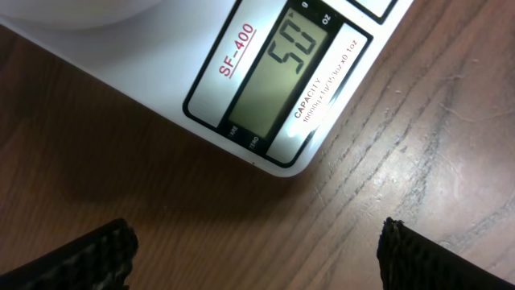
1. Taking depth into account, what's the distance between the display seen at (299, 37) and the scale seen at (247, 68)? (Unit: inches) Format: JSON
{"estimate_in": 1.0}
2. In this image, is the display narrower than 0.3 inches? Format: JSON
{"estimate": false}
3. What depth does the camera see the display at? (Unit: inches) Format: JSON
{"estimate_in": 4.3}
4. Give me the longest visible dimension of the display. (Unit: inches) Format: JSON
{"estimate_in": 2.1}
